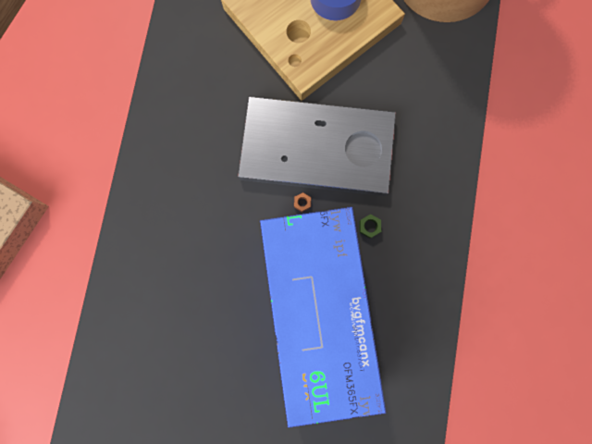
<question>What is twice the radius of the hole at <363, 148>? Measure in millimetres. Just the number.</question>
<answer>29</answer>
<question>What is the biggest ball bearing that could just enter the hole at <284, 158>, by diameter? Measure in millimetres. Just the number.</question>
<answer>6</answer>
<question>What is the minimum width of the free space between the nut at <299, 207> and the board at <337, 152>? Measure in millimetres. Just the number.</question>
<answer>6</answer>
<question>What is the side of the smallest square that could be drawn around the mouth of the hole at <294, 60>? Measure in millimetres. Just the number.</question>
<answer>11</answer>
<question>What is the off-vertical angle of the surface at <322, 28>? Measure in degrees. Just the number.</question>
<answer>90</answer>
